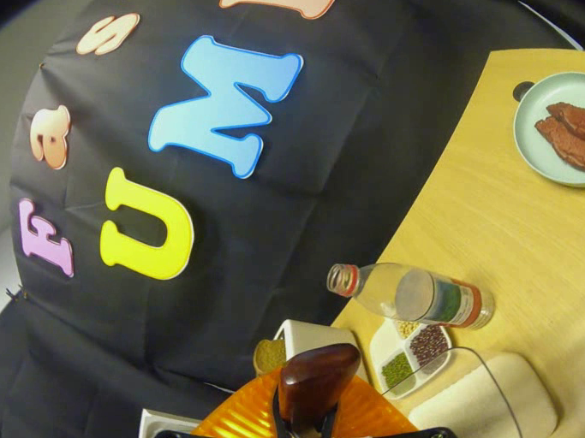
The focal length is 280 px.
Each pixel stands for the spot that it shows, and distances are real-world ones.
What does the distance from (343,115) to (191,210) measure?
0.46 meters

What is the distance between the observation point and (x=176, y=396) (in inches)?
32.04

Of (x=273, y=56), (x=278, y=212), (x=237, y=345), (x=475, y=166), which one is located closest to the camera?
(x=475, y=166)

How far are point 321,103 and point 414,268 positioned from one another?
1.486 ft

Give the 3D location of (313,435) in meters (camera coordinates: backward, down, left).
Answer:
(-0.079, 0.099, -0.008)

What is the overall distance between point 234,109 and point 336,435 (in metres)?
0.64

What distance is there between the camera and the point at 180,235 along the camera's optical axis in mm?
704

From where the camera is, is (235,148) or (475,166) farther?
(235,148)

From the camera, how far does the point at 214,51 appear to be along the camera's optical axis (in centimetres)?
51.6

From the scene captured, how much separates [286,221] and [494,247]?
1.546 ft

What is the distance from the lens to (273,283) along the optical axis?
73.6cm

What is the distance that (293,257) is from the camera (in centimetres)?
70.4

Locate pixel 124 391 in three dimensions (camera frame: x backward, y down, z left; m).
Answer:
(-0.774, 0.791, 0.732)

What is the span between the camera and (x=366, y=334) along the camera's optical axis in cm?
51.4

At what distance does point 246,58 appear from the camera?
0.52 m

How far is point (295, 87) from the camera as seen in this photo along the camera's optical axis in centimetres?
53.9

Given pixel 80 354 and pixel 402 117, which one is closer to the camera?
pixel 402 117

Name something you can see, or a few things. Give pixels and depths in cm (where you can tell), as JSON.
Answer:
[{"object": "bottle", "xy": [414, 295], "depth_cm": 24.0}, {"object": "plate", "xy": [527, 147]}, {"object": "wooden spoon", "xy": [313, 381], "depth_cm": 7.6}]
